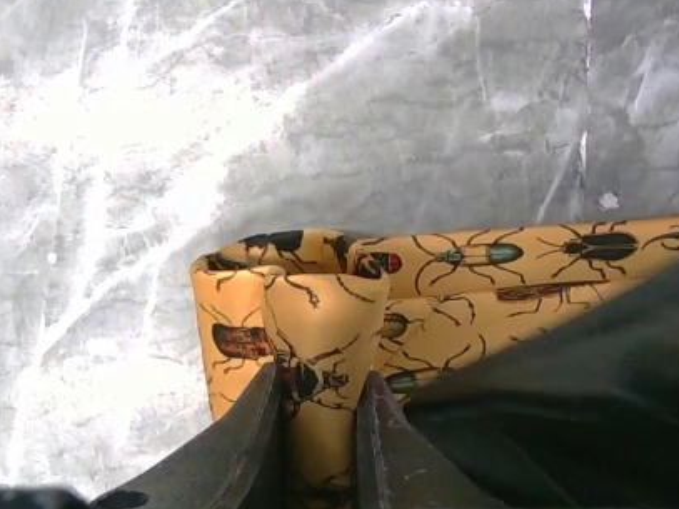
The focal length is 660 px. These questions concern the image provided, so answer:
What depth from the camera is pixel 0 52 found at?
18.3 cm

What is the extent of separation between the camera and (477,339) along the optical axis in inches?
7.41

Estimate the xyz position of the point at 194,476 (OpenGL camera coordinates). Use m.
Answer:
(-0.019, -0.029, -0.083)

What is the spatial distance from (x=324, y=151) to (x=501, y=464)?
10.5cm

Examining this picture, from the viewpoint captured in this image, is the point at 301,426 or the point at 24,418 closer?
the point at 301,426

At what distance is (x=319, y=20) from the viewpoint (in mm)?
186

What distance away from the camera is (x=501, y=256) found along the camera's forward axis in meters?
0.190

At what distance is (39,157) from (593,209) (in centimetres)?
16.1

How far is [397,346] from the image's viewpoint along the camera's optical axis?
189 mm

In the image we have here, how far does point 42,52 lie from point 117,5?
0.079ft

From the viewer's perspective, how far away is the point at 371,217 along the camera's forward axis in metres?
0.193

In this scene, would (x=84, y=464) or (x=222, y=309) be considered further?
(x=84, y=464)

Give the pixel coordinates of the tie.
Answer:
[326,337]

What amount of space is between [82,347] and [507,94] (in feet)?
0.476

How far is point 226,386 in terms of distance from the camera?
163 mm

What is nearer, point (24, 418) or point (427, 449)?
point (427, 449)

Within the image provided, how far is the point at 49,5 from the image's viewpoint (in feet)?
0.597

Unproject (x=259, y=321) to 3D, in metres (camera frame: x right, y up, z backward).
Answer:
(-0.018, -0.015, -0.150)
